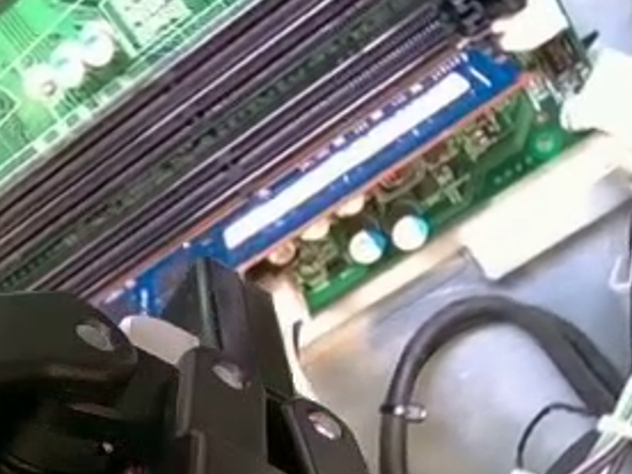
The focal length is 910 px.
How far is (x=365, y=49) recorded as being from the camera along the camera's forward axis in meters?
0.190

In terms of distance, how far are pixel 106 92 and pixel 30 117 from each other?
0.017 m

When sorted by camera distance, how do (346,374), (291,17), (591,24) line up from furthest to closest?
(346,374) → (591,24) → (291,17)

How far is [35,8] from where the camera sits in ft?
0.593

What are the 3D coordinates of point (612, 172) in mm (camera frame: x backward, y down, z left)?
(-220, -14, -66)

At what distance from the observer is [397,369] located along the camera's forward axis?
228mm

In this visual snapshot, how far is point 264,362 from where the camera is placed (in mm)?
135

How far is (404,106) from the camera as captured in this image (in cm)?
18.5

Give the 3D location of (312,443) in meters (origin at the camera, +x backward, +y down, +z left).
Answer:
(-0.118, 0.027, 0.000)

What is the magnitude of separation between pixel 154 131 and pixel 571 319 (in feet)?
0.396

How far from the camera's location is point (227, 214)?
0.196 meters

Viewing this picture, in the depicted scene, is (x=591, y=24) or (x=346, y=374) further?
(x=346, y=374)

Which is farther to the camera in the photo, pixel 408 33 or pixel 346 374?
pixel 346 374

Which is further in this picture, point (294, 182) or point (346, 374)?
point (346, 374)

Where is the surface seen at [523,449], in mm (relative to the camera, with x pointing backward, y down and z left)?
(-248, 57, -55)

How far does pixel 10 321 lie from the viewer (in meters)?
0.101

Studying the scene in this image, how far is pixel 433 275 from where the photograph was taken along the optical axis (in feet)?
0.765

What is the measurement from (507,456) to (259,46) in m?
0.135

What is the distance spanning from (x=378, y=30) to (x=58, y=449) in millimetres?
117

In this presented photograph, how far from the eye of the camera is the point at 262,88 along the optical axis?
19.0cm

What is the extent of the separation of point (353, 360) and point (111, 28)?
0.342 ft

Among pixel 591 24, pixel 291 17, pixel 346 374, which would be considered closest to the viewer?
pixel 291 17
